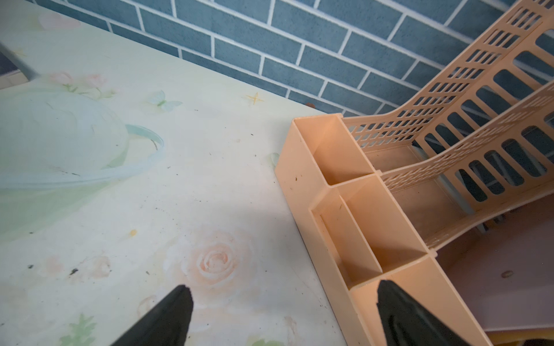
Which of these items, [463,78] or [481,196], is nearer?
[463,78]

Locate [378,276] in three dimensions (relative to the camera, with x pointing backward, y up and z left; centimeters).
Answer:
(-17.5, -8.4, -9.1)

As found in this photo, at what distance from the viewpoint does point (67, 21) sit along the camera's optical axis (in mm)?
337

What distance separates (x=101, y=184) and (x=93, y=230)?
0.160 ft

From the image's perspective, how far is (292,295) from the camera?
0.683ft

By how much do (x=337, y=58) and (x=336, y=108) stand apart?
0.314 feet

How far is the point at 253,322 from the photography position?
0.612 ft

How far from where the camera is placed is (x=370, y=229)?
0.217m

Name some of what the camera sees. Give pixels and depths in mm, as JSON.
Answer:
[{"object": "peach file organiser", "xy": [374, 195], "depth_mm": 204}]

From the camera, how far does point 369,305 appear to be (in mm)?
194

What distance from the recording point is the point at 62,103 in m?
0.251

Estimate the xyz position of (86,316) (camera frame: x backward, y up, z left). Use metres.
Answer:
(-0.159, -0.107, 0.157)

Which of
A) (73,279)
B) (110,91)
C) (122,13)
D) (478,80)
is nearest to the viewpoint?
(73,279)

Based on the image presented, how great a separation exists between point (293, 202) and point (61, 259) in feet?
0.750

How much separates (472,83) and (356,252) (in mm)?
328

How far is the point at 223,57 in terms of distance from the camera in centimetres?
38.1

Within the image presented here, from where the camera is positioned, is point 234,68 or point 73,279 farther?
point 234,68

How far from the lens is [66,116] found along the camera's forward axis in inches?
9.59
